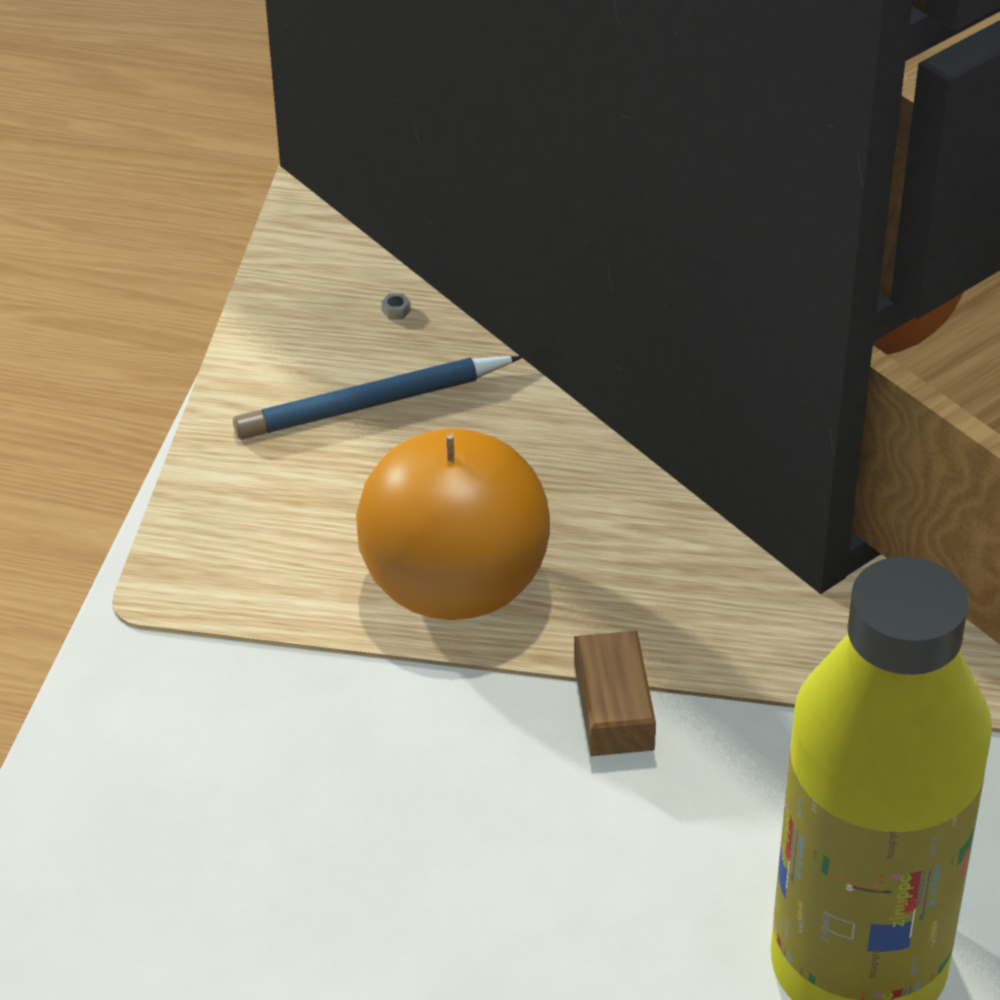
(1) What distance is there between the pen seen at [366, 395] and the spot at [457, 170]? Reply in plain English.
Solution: Straight-line distance, the pen seen at [366, 395] to the spot at [457, 170]: 0.088 metres.
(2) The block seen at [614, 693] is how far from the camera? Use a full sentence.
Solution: The estimated depth of the block seen at [614, 693] from the camera is 0.833 metres.
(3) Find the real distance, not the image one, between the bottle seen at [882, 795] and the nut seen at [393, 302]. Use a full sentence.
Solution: Measured in 3D, the distance from the bottle seen at [882, 795] to the nut seen at [393, 302] is 0.372 metres.
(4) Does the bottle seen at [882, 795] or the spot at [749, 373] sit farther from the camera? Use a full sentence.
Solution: As for the bottle seen at [882, 795] and the spot at [749, 373], the farther away is the spot at [749, 373].
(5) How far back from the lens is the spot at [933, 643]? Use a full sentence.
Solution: The distance between the lens and the spot at [933, 643] is 0.663 metres.
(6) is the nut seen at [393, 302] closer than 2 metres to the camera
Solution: yep
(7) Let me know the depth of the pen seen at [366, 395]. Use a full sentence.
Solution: The pen seen at [366, 395] has a depth from the camera of 0.949 metres.
